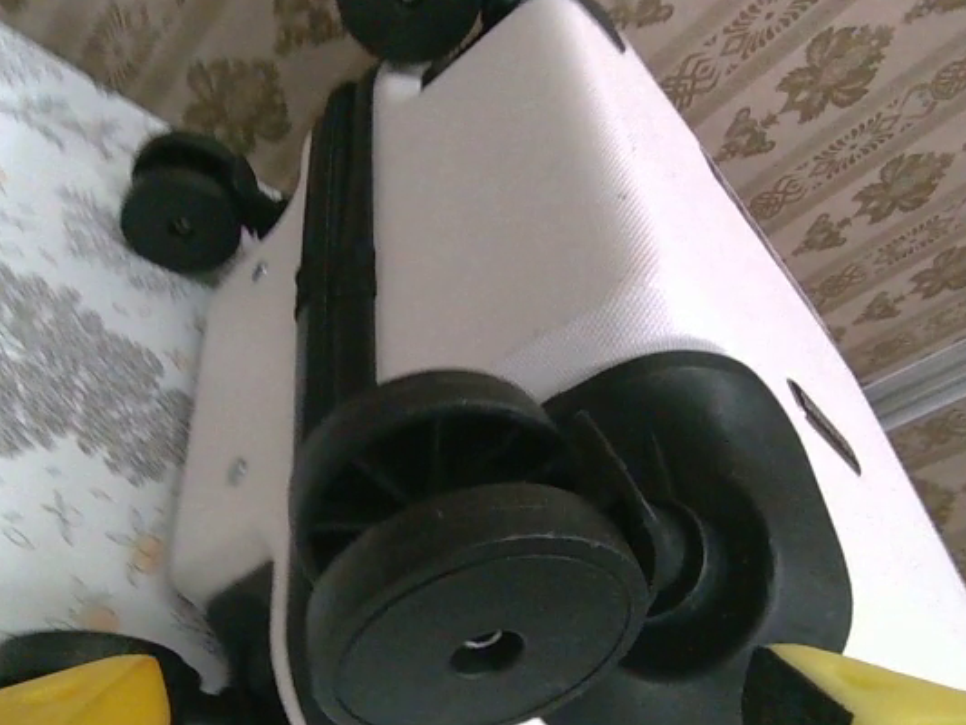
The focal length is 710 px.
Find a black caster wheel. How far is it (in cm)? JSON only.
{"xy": [191, 200], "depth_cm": 33.3}
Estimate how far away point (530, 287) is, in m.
0.177
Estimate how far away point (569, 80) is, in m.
0.207
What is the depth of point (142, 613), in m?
0.273
